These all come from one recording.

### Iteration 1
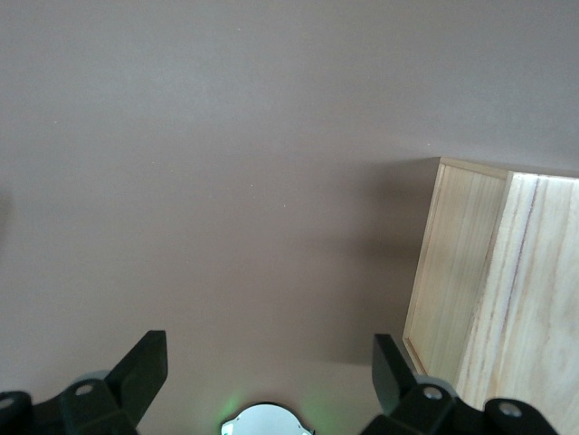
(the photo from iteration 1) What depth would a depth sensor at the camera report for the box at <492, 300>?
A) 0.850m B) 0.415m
B) 0.415m

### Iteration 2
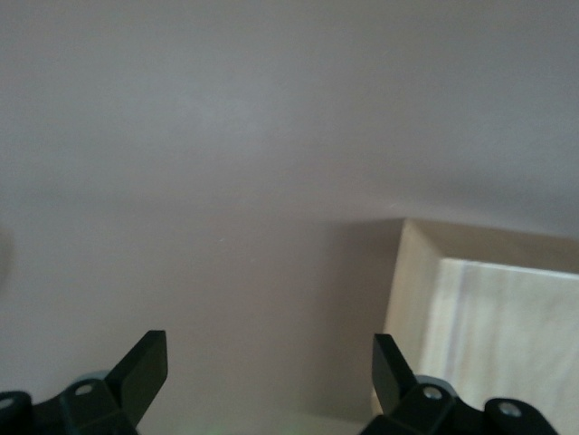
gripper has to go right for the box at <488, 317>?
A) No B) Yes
B) Yes
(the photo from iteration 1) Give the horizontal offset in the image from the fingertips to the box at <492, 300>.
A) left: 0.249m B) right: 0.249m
B) right: 0.249m
